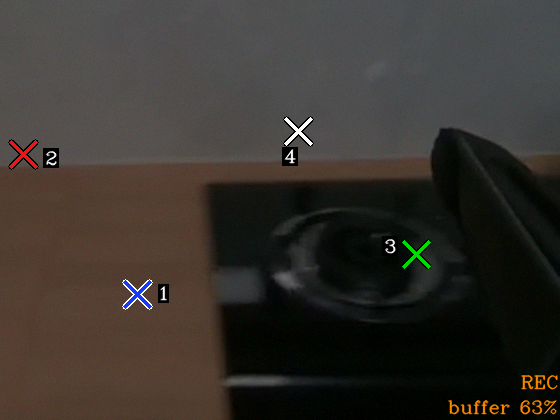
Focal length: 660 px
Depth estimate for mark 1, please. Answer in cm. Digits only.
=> 70.1
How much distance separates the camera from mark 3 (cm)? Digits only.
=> 78.7
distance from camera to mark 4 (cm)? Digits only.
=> 98.9
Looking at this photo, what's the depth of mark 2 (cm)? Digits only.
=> 91.4
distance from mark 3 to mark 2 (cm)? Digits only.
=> 55.9
